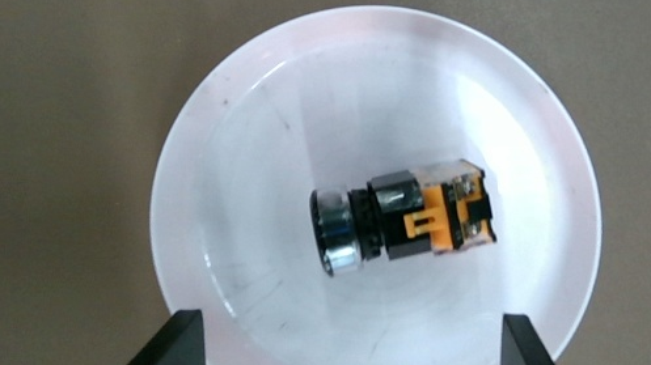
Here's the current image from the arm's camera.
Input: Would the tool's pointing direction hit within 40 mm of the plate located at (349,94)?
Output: nope
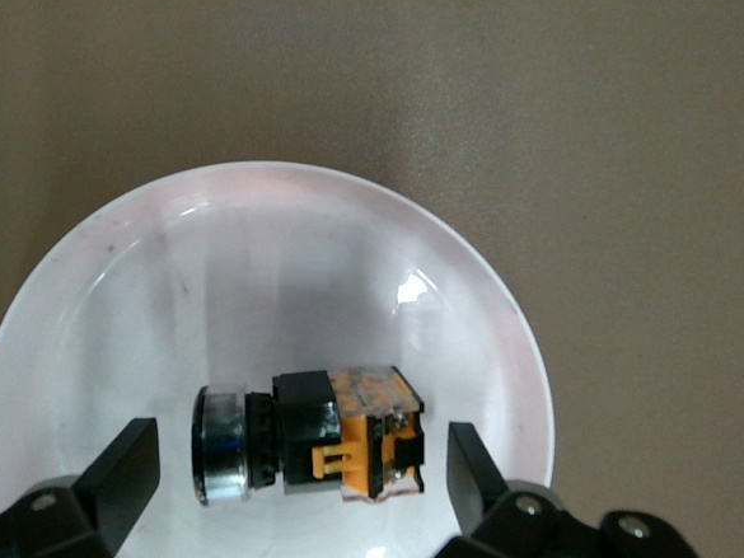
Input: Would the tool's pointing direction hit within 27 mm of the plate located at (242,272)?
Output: nope
